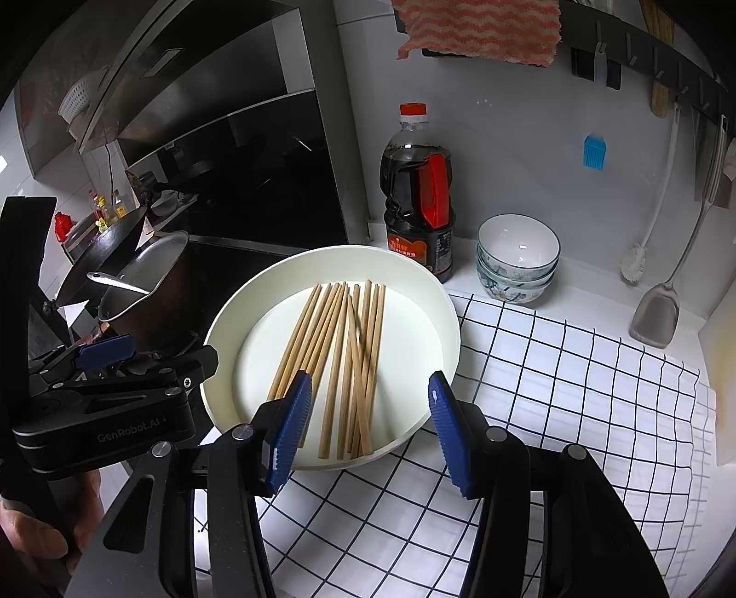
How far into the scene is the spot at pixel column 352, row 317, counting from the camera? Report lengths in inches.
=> Roughly 14.2 inches.
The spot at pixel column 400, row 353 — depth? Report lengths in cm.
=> Roughly 32.2 centimeters.
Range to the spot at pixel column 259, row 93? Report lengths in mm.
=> Roughly 298 millimeters.
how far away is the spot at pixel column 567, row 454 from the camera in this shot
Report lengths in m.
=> Roughly 0.062 meters.
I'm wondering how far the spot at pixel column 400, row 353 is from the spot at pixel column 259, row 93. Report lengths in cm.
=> Roughly 42.0 centimeters.
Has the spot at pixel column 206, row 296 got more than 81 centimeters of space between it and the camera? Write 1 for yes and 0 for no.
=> 0
